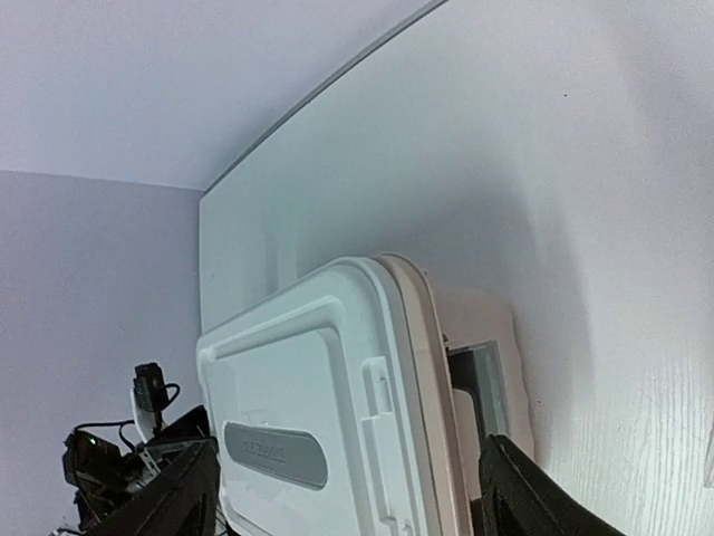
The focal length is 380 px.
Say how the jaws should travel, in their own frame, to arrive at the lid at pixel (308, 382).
2.1 cm to the left, then 6.2 cm down, then 9.9 cm forward
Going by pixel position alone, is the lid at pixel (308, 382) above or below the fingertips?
above
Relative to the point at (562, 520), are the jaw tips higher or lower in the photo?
higher
